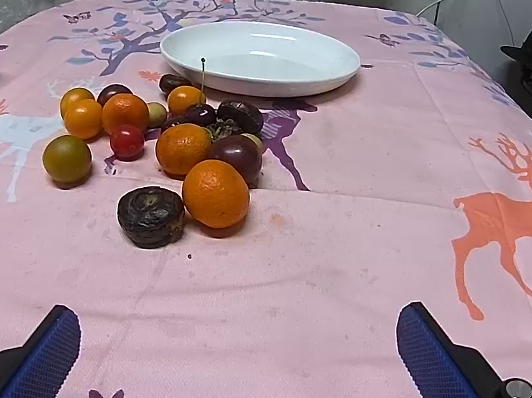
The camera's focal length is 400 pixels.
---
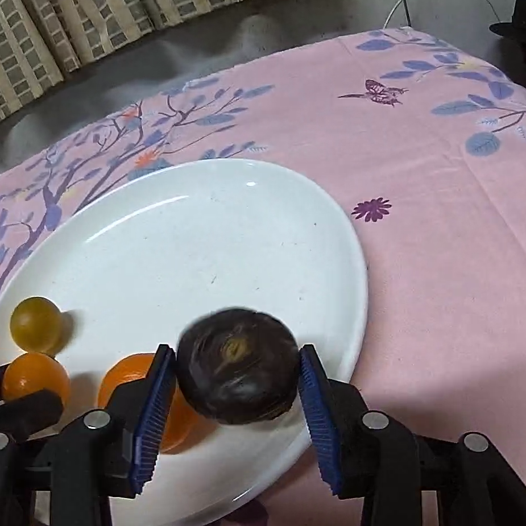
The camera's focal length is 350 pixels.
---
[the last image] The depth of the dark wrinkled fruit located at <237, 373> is eleven centimetres.
